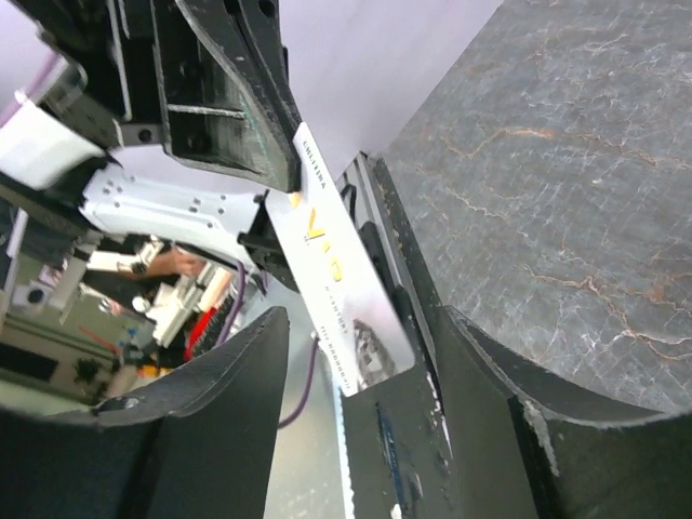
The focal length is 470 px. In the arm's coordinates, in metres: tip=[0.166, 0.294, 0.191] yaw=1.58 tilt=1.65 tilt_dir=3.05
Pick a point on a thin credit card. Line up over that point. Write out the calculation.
Thin credit card: at (366, 346)
Spot straight below the gripper: (361, 314)
Gap right in the image: about -0.005 m
Gap up in the image: about -0.007 m
Image right, in the arm's axes = (cos(yaw), sin(yaw)) = (cos(1.58), sin(1.58)) = (-0.009, 1.000)
Image up, in the arm's axes = (-sin(yaw), cos(yaw)) = (-1.000, -0.009)
Move = gap right * image right + gap up * image up = -0.005 * (-0.009, 1.000) + (-0.007) * (-1.000, -0.009) = (0.007, -0.005) m
Target = tip + move = (0.166, 0.294) + (0.007, -0.005) = (0.173, 0.289) m
Length of the move = sqrt(0.007^2 + (-0.005)^2) = 0.009 m
Lined up already (within 0.02 m)? 0.009 < 0.02, so yes
